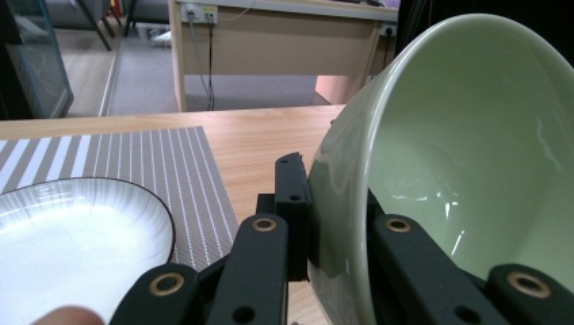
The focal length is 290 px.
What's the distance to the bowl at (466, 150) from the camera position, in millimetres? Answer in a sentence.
In this image, the depth of the bowl at (466, 150) is roughly 119 millimetres.
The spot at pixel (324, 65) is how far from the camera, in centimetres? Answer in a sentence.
The spot at pixel (324, 65) appears at a camera distance of 182.4 centimetres.
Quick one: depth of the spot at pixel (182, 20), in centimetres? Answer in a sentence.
The spot at pixel (182, 20) is at a depth of 140.6 centimetres.
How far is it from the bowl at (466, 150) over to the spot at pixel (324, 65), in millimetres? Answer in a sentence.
The segment joining the bowl at (466, 150) and the spot at pixel (324, 65) has a length of 1814 millimetres.
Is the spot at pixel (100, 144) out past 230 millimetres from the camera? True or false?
True
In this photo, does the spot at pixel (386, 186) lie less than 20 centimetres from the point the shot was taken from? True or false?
True
